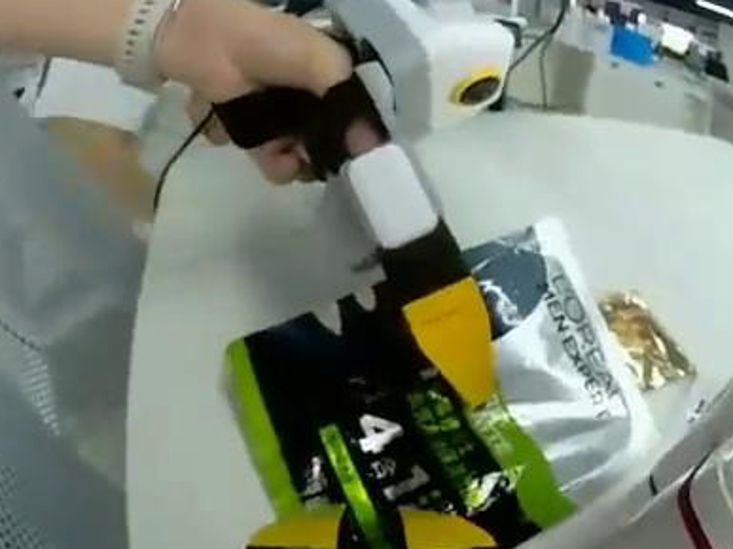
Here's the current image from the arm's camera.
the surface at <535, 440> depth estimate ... 13.2 cm
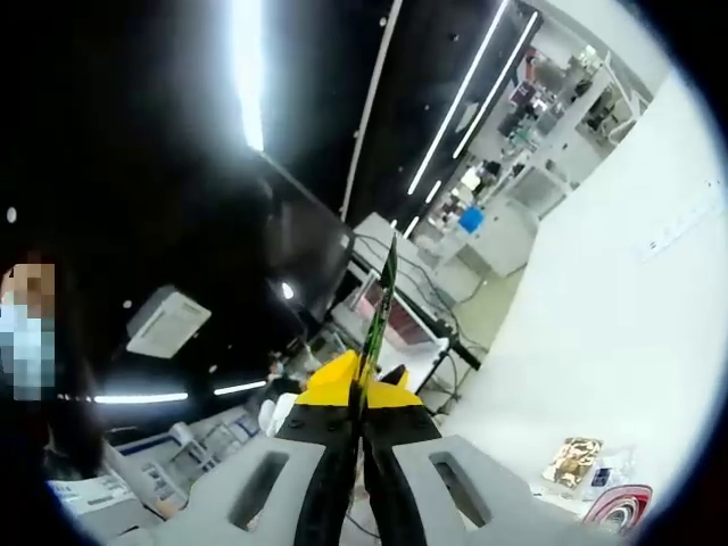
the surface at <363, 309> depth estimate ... 81.3 cm
